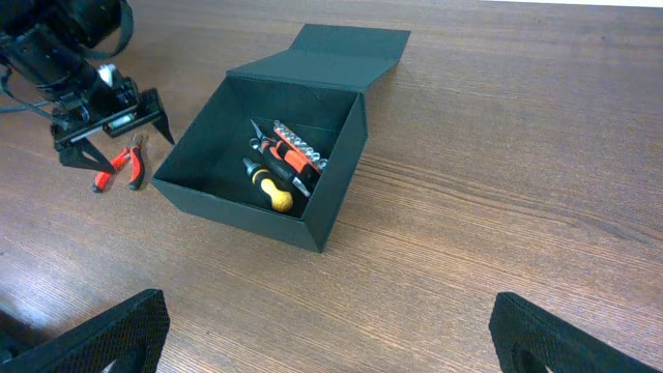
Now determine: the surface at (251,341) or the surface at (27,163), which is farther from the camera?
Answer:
the surface at (27,163)
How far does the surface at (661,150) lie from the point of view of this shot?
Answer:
38.5 cm
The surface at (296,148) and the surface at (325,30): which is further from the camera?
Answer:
the surface at (325,30)
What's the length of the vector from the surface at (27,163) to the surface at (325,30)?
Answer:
56.2 cm
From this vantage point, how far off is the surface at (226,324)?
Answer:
35.9 cm
